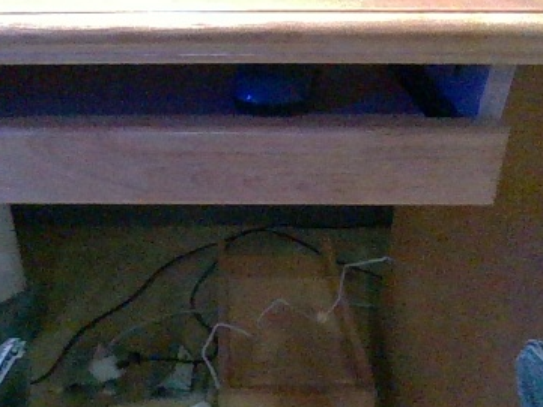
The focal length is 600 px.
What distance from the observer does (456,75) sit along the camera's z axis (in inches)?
14.89

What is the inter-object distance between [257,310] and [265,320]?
0.035m

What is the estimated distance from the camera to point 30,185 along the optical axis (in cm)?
34.6

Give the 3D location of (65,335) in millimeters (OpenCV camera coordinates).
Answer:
(-437, 281, 1227)

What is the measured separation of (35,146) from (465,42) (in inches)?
9.49

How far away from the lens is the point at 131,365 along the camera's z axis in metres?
1.160

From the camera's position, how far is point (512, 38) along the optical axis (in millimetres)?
321

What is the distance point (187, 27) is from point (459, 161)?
0.169 metres

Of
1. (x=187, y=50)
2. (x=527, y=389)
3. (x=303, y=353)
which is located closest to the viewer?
(x=527, y=389)

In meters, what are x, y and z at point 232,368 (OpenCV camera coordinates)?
(-0.071, 0.300, 1.072)

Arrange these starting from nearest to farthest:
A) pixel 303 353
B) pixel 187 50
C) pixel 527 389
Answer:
1. pixel 527 389
2. pixel 187 50
3. pixel 303 353

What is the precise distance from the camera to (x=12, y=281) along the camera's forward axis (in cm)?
117.2

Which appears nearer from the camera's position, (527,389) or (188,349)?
(527,389)

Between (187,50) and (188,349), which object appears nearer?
(187,50)

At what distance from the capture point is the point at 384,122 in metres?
0.345

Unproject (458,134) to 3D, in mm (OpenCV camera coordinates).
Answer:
(103, -38, 343)

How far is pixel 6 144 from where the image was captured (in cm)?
33.4

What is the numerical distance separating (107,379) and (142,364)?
0.078m

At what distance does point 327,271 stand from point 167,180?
3.364 feet

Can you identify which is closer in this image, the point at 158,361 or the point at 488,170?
the point at 488,170

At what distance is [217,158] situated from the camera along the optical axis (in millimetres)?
344

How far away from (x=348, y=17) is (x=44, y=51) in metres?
0.159

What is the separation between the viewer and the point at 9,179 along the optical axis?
34.4 centimetres
